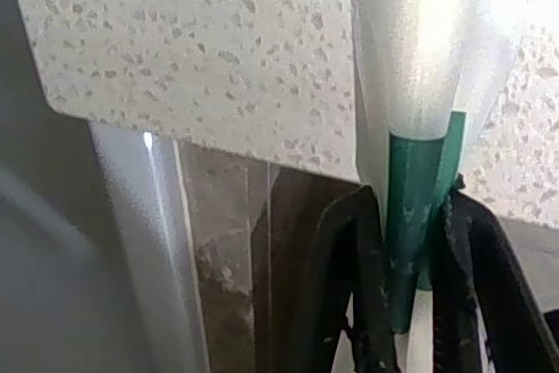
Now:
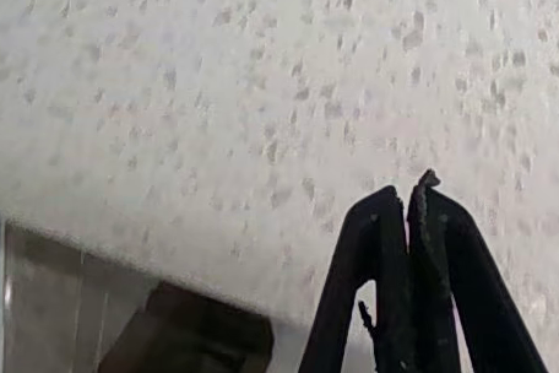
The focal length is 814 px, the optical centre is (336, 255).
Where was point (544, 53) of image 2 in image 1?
out of view
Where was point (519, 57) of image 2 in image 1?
out of view
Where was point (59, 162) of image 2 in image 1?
[234, 97]
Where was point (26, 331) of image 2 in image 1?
[204, 192]
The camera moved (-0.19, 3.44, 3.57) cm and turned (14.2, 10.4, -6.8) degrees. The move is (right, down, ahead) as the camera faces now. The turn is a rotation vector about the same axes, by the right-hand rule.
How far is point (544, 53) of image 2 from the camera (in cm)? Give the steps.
Match in image 1: out of view, so can't triangulate
Depth ~ 18.8 cm
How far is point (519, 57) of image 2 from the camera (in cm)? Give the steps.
Match in image 1: out of view, so can't triangulate
Depth ~ 19.0 cm
